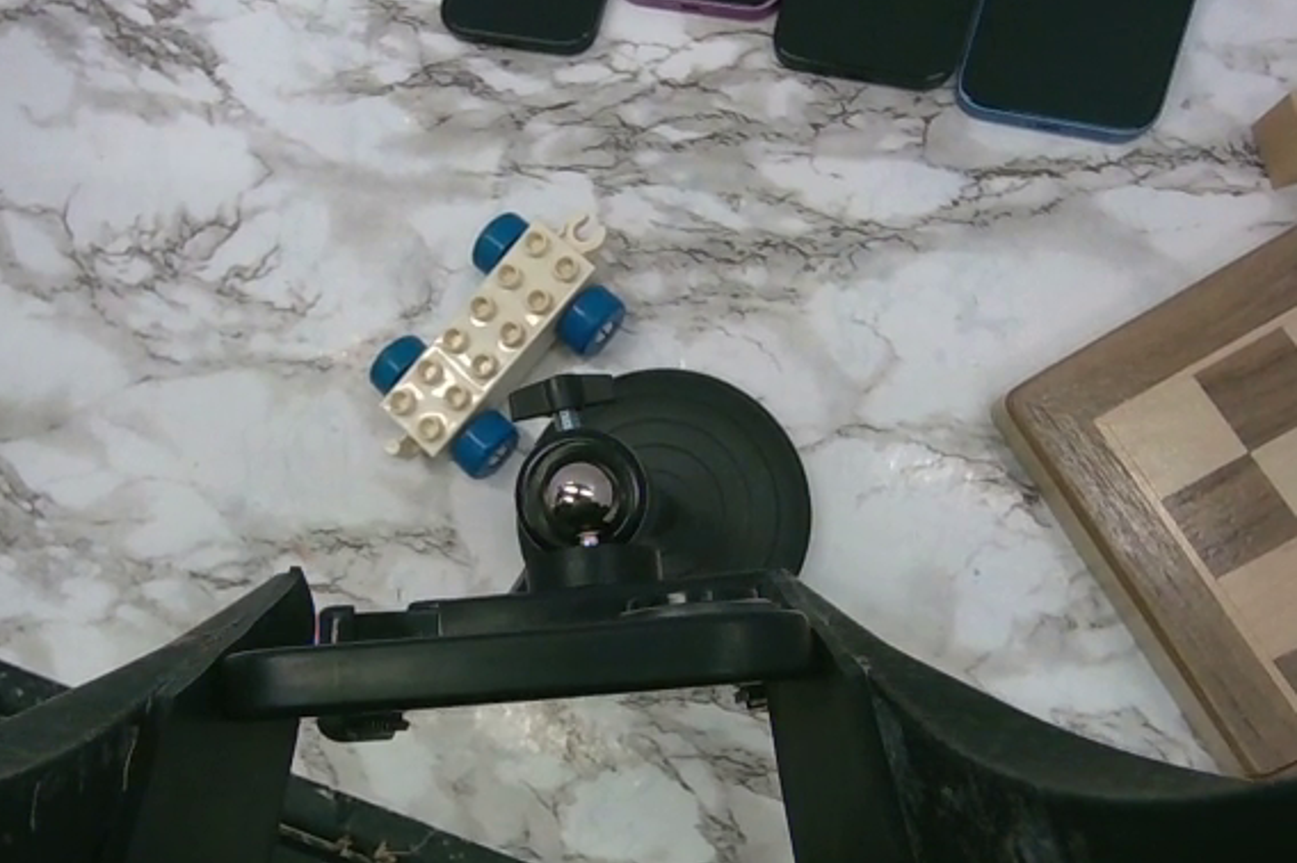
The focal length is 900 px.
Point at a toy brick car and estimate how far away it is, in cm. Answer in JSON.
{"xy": [437, 384], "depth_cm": 34.7}
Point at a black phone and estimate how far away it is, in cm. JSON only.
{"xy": [877, 5], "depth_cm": 34.2}
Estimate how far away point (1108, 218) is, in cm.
32.5
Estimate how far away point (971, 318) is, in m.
0.333
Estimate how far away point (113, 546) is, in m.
0.405
